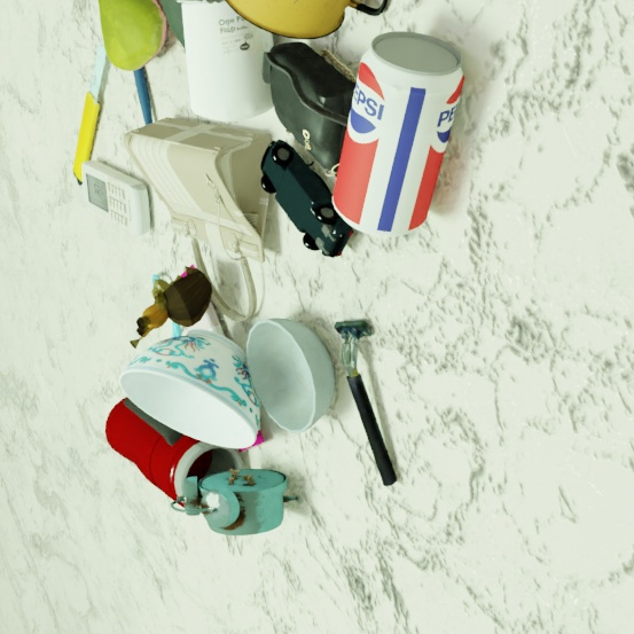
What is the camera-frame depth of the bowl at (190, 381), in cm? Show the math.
Edges: (121, 388), (253, 388)
Actual size across the line of sight ≈ 12.9 cm
Size in the image = 253 - 121 = 132 px
Focal length ≈ 1050 px
Depth = focal length · actual size / size in the image = 1050 · 12.9 / 132 = 102.6 cm
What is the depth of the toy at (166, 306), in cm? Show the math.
Edges: (131, 344), (206, 275)
Actual size across the line of sight ≈ 10.0 cm
Size in the image = √((206 - 131)² + (344 - 275)²) = 102 px
Depth = focal length · actual size / size in the image = 1050 · 10.0 / 102 = 102.9 cm
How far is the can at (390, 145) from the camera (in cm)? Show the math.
Edges: (421, 34), (371, 234)
Actual size across the line of sight ≈ 14.4 cm
Size in the image = √((421 - 371)² + (234 - 34)²) = 206 px
Depth = focal length · actual size / size in the image = 1050 · 14.4 / 206 = 73.4 cm
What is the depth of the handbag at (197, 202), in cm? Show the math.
Edges: (141, 127), (251, 319)
Actual size across the line of sight ≈ 21.5 cm
Size in the image = √((251 - 141)² + (319 - 127)²) = 221 px
Depth = focal length · actual size / size in the image = 1050 · 21.5 / 221 = 102.1 cm
